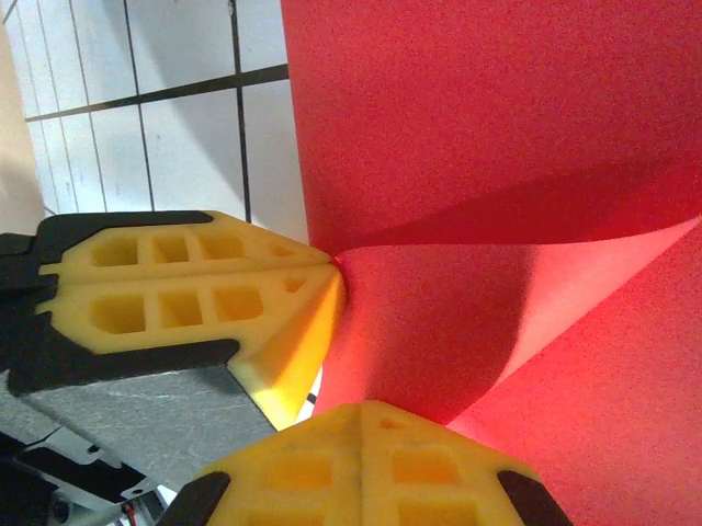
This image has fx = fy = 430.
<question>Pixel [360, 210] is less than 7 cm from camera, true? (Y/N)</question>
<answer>N</answer>
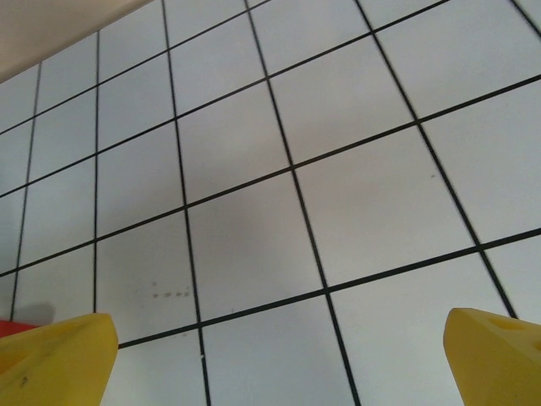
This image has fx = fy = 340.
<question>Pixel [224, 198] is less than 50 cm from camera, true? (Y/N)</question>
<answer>Y</answer>
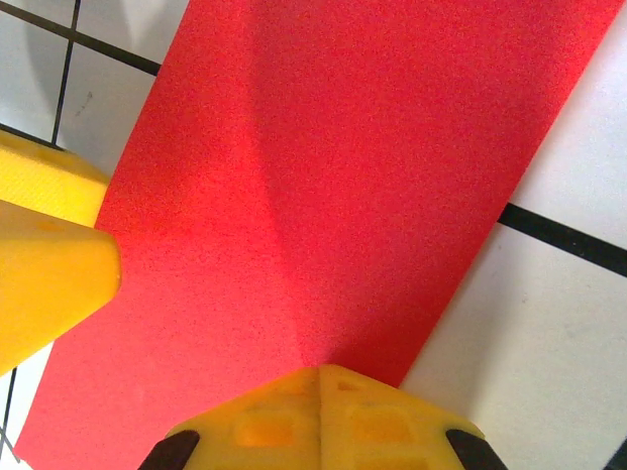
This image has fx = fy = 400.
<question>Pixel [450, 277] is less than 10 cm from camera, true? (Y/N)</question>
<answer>Y</answer>
